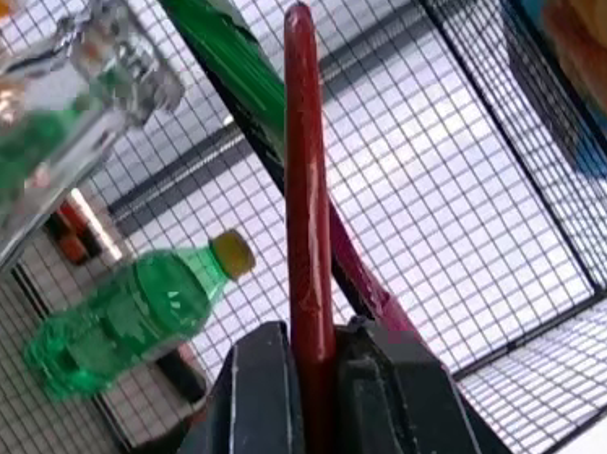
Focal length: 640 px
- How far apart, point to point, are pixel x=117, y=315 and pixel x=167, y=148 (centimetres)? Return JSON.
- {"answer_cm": 48.1}
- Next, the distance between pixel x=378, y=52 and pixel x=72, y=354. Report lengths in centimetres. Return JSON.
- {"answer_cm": 57.2}
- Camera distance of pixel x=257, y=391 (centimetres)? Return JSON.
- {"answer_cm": 7.2}
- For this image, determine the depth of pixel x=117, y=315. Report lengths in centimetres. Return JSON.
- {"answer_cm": 38.5}
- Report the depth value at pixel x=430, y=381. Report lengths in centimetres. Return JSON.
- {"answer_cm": 7.4}
